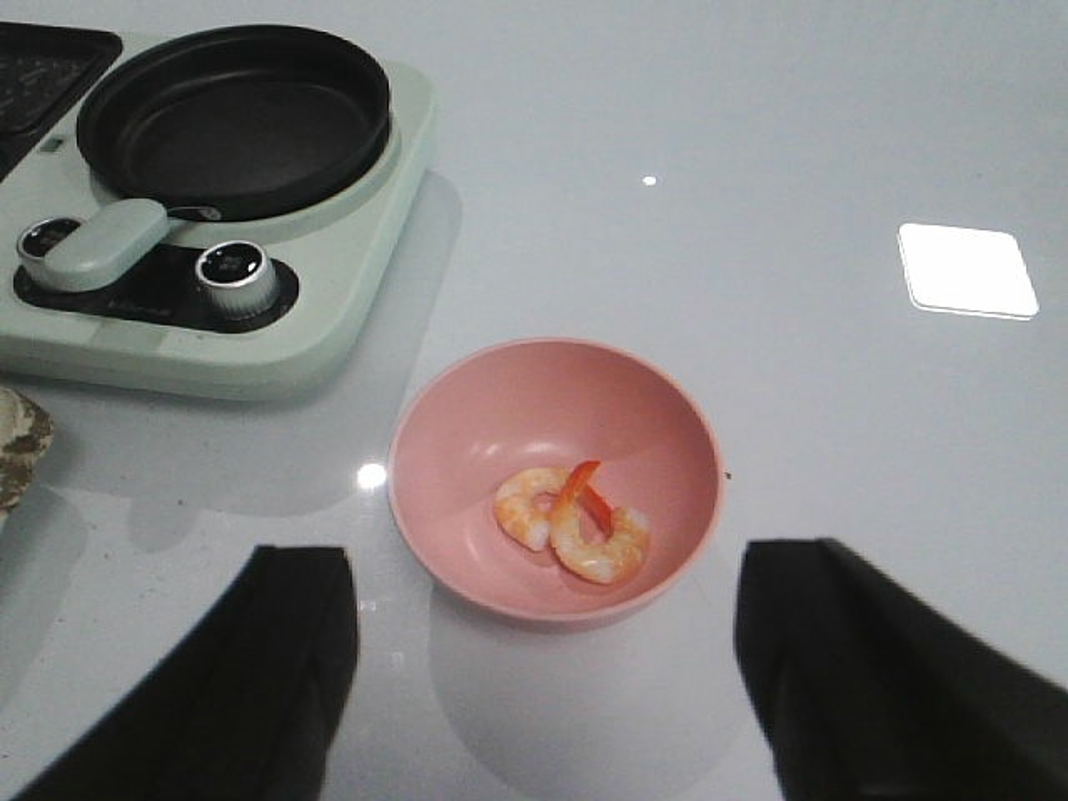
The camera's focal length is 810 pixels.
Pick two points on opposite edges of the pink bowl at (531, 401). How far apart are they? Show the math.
Physical size ≈ 13.1 cm
Opposite edges: (389, 480), (721, 480)
Size in pixels = 721 − 389 = 332 px
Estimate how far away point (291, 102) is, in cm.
49.2
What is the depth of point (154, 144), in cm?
46.3
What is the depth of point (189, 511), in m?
0.38
